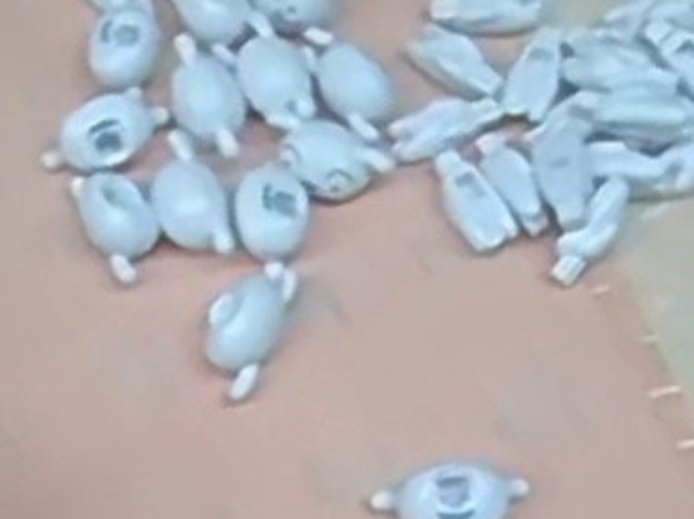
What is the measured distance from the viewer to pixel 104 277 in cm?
36.1

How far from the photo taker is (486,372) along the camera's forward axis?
352 mm

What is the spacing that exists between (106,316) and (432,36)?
0.12 m

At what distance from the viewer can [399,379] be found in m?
0.35

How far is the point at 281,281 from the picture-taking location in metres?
0.35

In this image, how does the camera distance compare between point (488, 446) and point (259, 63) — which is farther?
point (259, 63)

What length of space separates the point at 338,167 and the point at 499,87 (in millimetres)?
51

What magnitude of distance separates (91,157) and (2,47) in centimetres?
5.0

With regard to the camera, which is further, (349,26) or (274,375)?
(349,26)

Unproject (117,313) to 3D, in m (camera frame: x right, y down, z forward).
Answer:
(-0.057, 0.013, 0.356)

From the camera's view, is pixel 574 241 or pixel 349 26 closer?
pixel 574 241

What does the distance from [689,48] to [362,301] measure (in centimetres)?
10.4

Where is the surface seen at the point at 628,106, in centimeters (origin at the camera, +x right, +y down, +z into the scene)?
(7.0, -3.8, 36.7)

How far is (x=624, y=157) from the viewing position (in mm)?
365

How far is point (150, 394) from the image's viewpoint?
0.35 metres

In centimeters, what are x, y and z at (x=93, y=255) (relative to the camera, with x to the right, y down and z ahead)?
(-6.4, -0.1, 36.4)

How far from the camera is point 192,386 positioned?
0.35 metres

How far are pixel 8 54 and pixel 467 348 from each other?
0.492 feet

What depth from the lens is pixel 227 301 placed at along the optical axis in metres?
0.35

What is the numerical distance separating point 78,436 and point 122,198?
0.06 meters

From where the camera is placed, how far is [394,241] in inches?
14.50
